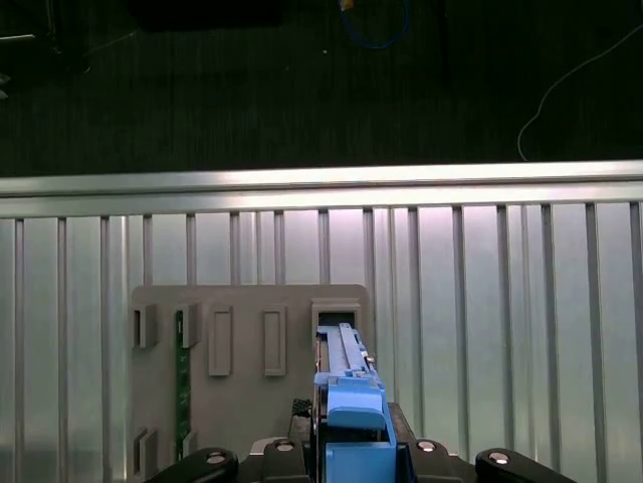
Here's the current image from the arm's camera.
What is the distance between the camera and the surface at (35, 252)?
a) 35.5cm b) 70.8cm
a
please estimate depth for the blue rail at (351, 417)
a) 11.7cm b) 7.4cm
a
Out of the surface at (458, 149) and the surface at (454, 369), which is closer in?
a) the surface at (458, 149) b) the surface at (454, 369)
b
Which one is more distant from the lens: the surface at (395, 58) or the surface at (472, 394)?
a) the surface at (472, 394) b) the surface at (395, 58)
b
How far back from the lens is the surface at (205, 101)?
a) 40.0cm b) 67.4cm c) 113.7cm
c
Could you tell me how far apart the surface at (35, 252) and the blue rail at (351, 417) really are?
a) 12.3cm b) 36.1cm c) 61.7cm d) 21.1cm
b
